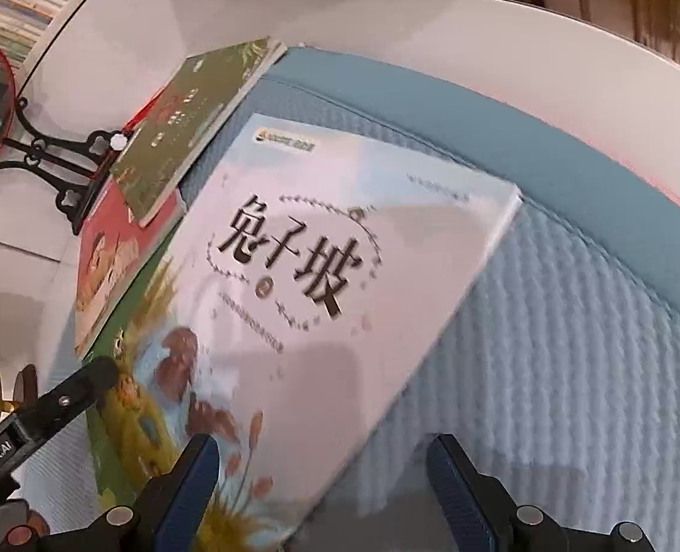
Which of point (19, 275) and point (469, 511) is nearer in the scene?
point (469, 511)

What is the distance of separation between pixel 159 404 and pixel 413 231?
0.16 metres

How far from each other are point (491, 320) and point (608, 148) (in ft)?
0.29

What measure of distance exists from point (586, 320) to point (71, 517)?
0.41 metres

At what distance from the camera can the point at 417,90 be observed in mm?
165

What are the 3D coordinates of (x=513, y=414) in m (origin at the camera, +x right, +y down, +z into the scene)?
(0.055, 0.041, 0.101)

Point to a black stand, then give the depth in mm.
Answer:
(57, 158), 356 mm

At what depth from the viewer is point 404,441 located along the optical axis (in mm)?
115

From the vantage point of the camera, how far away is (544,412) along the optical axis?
0.10 m

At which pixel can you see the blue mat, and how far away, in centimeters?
(618, 351), 9.0 centimeters

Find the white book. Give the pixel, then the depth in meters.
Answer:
(317,303), 0.148 meters

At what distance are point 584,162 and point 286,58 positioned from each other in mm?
210

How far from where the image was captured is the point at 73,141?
366mm

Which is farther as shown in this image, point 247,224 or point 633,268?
point 247,224

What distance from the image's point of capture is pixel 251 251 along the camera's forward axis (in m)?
0.18

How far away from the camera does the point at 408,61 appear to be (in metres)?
0.18

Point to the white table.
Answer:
[437, 25]

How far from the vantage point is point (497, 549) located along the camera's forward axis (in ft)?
0.19

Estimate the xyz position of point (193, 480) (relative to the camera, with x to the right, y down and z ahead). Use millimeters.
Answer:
(-39, 53, 83)

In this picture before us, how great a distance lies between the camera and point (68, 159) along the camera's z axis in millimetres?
371

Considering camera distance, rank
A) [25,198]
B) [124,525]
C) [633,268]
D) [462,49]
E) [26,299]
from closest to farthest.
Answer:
[124,525], [633,268], [462,49], [25,198], [26,299]
